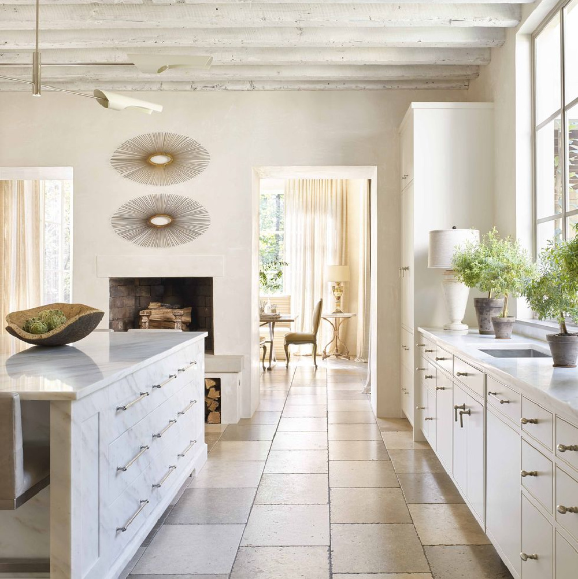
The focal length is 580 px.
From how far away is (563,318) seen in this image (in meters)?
2.31

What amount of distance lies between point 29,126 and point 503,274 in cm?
431

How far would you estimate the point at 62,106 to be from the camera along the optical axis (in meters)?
5.29

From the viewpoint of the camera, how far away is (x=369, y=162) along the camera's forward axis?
5.18 meters

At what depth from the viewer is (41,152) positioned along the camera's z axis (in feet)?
17.3

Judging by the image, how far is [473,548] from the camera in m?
2.63

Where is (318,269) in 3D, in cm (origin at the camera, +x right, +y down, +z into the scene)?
(46, -31, 893)

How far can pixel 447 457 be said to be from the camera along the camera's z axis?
3.30 meters

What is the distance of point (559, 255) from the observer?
2.02 m

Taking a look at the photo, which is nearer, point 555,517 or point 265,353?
point 555,517

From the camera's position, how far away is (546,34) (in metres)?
3.69

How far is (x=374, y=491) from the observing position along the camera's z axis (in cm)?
336

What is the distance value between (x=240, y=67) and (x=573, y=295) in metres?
3.60

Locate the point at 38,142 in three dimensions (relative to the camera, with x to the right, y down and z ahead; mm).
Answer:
(-2286, -1339, 5289)

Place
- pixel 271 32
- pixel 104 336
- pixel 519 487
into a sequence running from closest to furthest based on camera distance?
pixel 519 487 → pixel 104 336 → pixel 271 32

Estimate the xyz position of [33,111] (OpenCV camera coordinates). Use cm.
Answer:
(-233, -162, 528)

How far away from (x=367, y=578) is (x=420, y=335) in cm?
220

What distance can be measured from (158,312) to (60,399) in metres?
3.77

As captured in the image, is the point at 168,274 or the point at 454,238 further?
the point at 168,274

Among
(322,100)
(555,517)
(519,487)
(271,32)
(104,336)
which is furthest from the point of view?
(322,100)

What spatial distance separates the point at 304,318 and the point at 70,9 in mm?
5873

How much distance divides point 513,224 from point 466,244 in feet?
1.27

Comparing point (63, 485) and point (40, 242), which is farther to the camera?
point (40, 242)
